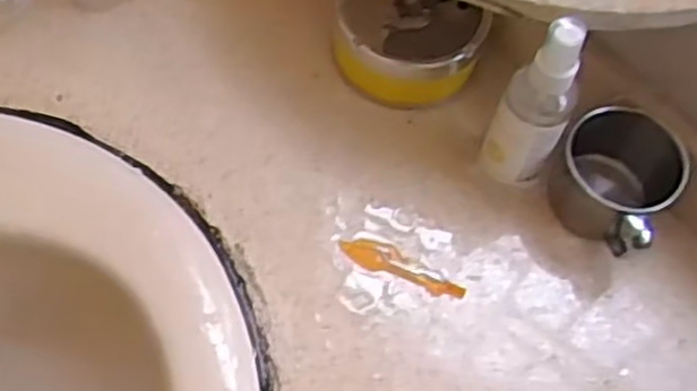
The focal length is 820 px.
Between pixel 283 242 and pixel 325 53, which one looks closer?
pixel 283 242

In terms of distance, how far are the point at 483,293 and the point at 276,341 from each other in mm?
128

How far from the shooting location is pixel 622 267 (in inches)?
20.56

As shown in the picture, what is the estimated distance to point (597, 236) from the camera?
520mm

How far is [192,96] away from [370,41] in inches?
4.98

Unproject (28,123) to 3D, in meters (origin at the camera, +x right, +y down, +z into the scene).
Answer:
(-0.207, -0.046, 0.513)

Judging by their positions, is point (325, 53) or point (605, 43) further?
point (325, 53)

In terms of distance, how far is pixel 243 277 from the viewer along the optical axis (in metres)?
0.499

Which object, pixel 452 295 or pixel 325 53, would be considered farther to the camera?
pixel 325 53

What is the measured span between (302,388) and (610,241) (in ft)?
0.666

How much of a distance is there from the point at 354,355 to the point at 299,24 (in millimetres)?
239

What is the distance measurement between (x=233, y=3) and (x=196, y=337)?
24.9 cm

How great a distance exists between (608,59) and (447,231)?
0.143 metres

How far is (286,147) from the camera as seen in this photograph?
1.773 ft

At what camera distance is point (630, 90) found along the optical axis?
51.6 cm

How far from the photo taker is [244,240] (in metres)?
0.511

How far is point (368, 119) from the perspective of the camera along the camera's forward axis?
558mm

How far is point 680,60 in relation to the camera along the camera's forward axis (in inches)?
18.90

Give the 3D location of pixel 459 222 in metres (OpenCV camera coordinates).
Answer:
(0.069, 0.016, 0.532)

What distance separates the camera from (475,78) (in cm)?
56.8

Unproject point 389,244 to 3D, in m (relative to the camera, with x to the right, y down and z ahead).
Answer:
(0.025, 0.030, 0.519)
